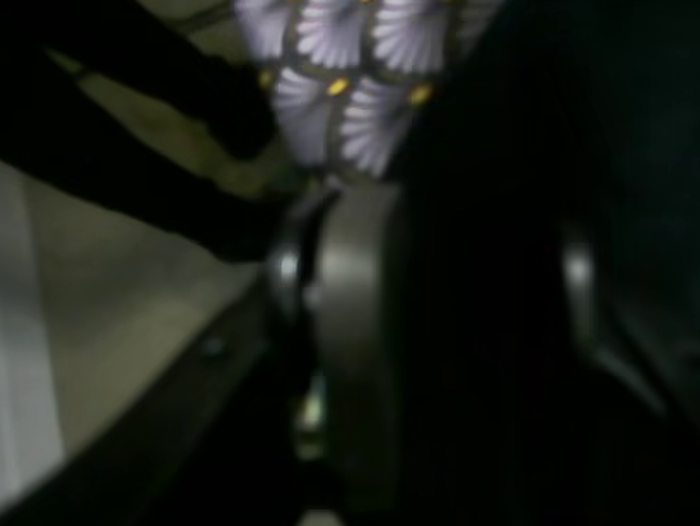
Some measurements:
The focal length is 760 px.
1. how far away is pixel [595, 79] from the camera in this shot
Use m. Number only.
0.130
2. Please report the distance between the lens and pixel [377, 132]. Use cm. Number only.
19.2
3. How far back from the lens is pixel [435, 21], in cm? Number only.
19.5
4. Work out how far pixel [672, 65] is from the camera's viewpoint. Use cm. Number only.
12.9
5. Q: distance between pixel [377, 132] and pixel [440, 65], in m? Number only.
0.023
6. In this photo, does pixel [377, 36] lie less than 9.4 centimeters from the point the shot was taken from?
No
